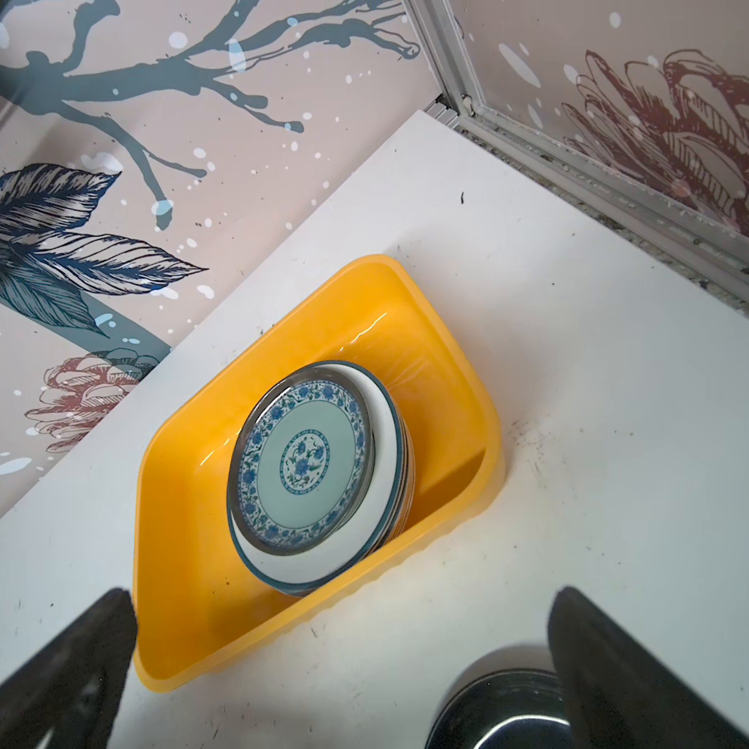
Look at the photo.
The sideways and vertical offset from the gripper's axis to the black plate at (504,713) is 9.4 cm to the right and 18.9 cm down.
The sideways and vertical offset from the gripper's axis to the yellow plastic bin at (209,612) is 13.2 cm to the left and 29.4 cm down.
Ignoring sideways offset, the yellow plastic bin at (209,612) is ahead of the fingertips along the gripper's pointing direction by 20.6 cm.
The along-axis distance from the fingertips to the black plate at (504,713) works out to 7.4 cm.
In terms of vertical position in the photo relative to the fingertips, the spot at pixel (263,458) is further up.
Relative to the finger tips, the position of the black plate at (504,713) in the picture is lower.
